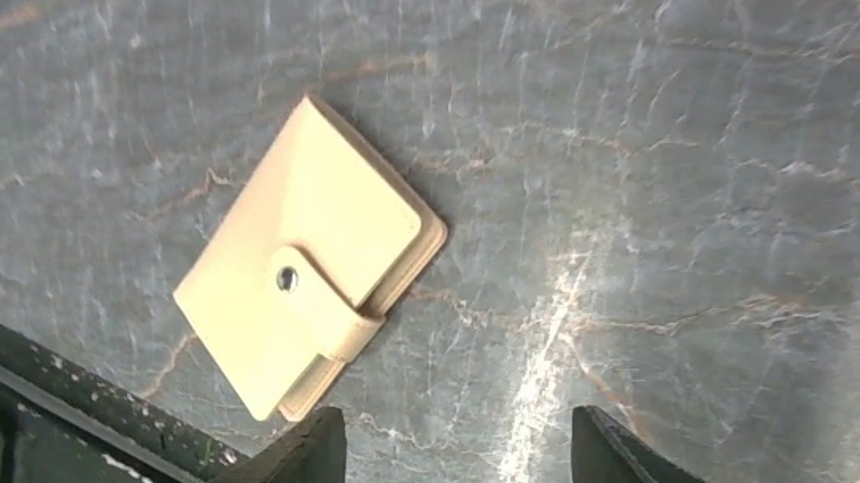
- remaining stroke from fingertips to the card holder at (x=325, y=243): 103 mm
